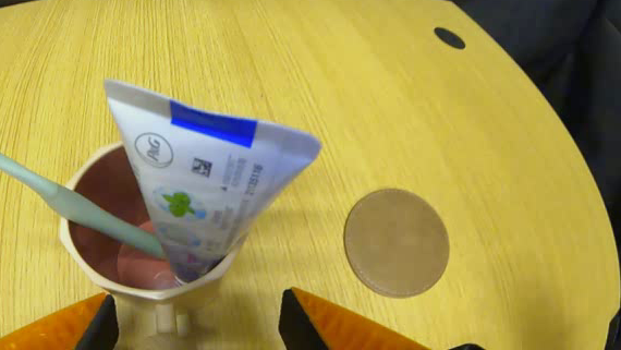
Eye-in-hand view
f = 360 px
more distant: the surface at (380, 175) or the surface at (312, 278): The surface at (380, 175).
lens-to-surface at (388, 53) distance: 39 cm.
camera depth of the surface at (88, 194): 12 cm.
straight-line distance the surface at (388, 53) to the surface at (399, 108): 10 cm.
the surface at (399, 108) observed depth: 34 cm.
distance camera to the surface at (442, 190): 29 cm.
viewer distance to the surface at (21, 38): 26 cm.
